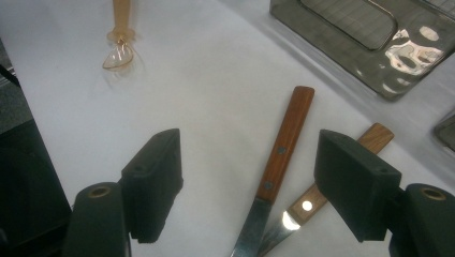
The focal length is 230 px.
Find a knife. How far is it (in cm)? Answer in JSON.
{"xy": [248, 240], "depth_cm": 14.4}
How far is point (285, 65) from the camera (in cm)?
21.3
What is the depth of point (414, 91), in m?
0.20
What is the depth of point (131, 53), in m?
0.23
